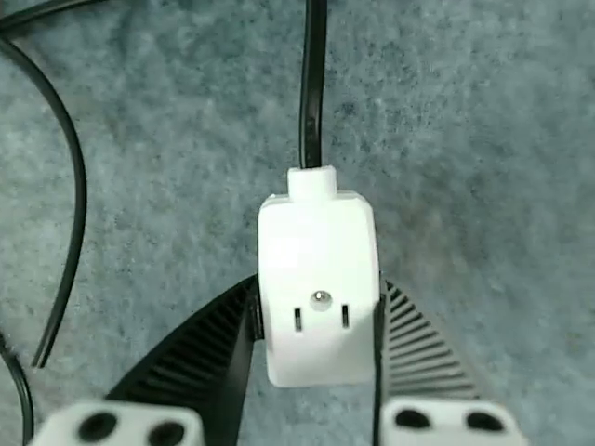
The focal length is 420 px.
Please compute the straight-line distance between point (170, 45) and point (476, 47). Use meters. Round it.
0.10 m

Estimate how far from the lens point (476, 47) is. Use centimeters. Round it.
12 cm

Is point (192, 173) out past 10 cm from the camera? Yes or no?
yes

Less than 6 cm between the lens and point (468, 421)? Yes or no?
no

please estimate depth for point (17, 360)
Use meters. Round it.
0.20 m

